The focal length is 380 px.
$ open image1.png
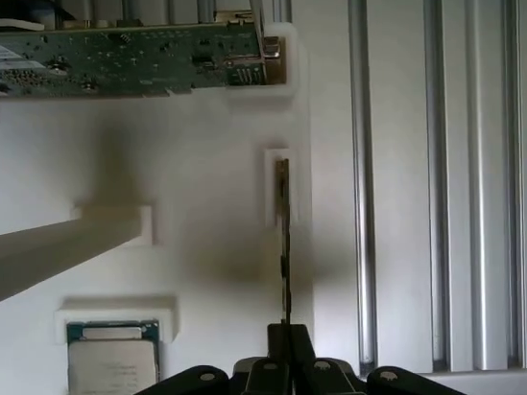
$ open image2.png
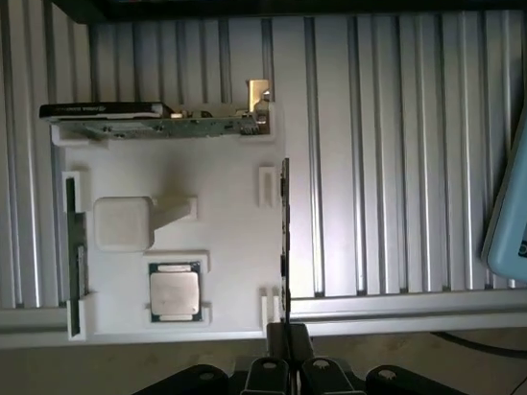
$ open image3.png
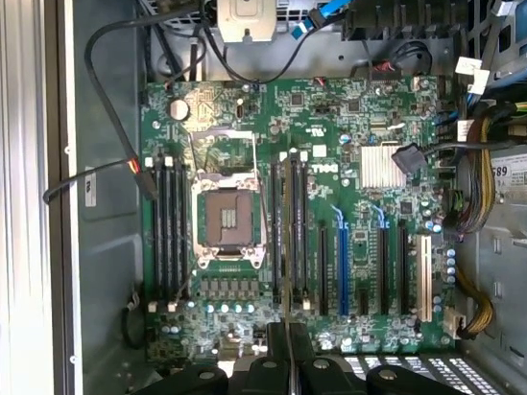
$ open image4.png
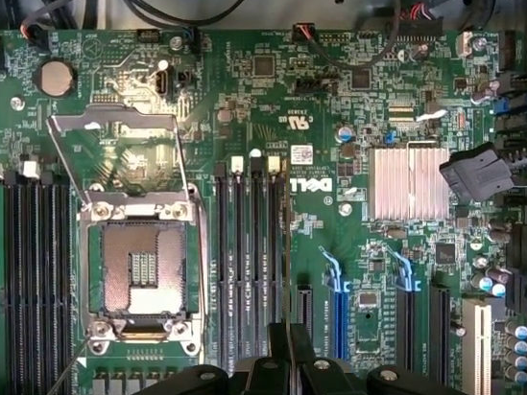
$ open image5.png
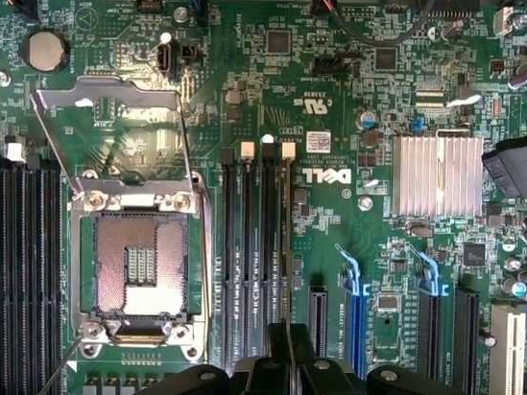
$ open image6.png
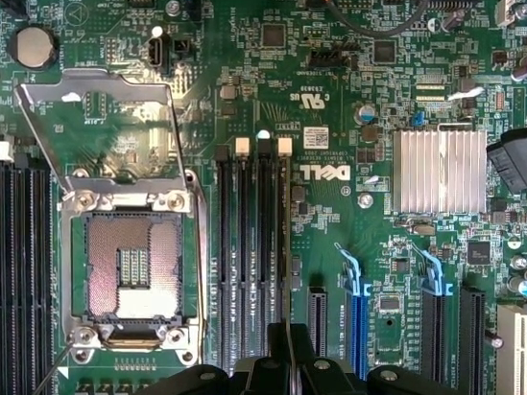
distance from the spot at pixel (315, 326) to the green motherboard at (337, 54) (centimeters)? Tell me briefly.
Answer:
Around 14.2 centimetres, point to point.
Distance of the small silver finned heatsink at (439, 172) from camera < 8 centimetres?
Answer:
nope
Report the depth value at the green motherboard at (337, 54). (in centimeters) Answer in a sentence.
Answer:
The green motherboard at (337, 54) sits about 19.3 centimetres away.
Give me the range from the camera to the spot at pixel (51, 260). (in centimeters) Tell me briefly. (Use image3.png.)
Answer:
24.6 centimetres from the camera.
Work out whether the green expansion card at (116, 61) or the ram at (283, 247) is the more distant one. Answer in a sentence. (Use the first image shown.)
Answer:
It would be the ram.
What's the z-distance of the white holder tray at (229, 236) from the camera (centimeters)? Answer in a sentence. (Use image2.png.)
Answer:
Its depth is about 33.8 centimetres.
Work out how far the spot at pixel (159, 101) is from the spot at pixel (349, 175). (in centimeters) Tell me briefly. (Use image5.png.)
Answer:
~10.7 centimetres
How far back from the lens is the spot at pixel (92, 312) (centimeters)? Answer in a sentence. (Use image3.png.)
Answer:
I'd say 28.4 centimetres.
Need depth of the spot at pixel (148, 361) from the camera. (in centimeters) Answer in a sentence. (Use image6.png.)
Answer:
That's 20.2 centimetres.
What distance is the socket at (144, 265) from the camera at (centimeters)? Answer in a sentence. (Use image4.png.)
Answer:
The depth is 22.7 centimetres.
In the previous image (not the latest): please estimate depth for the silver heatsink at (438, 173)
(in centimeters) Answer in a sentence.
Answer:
I'd say 19.8 centimetres.
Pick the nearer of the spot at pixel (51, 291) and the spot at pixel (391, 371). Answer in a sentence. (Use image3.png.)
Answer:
Pretty sure it's the spot at pixel (391, 371).
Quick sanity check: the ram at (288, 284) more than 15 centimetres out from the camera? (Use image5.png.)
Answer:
yep
